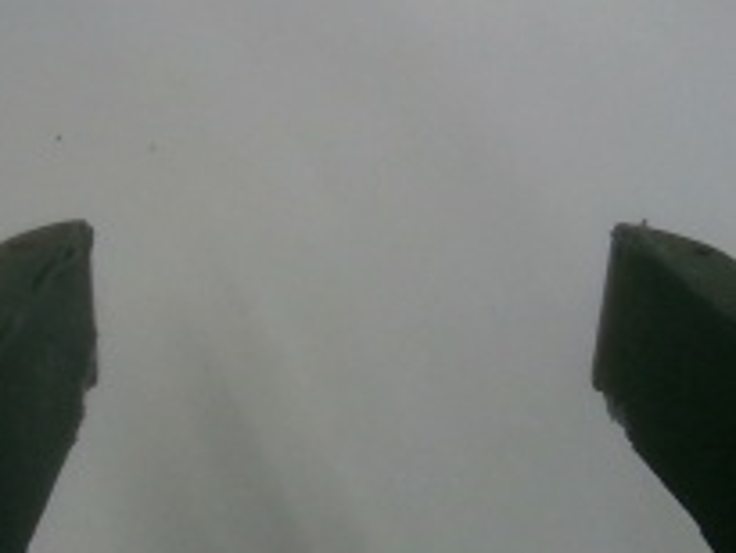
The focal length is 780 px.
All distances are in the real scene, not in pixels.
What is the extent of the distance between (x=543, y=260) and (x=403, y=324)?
0.156 ft

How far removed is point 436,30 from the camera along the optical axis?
256 millimetres

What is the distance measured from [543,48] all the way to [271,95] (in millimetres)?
100

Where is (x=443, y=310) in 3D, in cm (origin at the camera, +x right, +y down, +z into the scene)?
(1.8, 0.8, 20.3)

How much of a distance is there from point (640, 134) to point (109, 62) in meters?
0.166

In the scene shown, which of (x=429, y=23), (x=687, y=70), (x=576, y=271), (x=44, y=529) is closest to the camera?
(x=44, y=529)

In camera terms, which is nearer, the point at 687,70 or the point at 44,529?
the point at 44,529

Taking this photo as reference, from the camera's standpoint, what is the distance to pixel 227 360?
0.588ft

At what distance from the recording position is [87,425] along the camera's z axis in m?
0.162

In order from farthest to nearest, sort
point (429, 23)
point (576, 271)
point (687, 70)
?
point (687, 70) > point (429, 23) > point (576, 271)

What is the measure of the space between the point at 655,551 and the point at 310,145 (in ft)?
0.425

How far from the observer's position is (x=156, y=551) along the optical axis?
155mm

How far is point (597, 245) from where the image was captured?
228 mm

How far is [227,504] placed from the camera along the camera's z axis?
0.537 feet

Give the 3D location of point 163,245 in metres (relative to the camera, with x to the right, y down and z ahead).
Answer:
(-0.051, -0.008, 0.189)

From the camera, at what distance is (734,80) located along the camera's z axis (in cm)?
28.5

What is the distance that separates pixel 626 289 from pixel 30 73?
0.563 ft

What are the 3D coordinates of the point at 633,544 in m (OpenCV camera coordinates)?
(0.058, 0.059, 0.186)

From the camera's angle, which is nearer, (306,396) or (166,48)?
(306,396)

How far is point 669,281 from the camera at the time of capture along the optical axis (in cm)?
9.2

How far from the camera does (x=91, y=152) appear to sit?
19.6 cm

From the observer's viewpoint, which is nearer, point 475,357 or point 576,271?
point 475,357

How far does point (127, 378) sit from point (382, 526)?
64 mm
